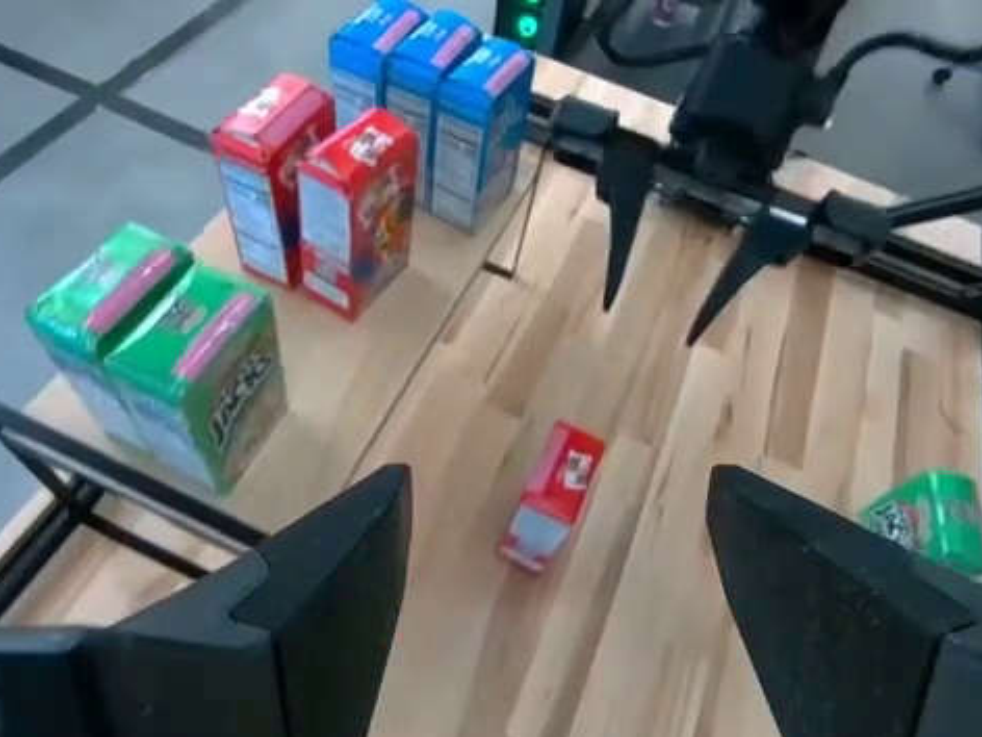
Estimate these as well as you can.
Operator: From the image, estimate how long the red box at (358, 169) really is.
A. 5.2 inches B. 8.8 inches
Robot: A
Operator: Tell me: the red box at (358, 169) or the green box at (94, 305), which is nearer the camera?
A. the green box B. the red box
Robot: A
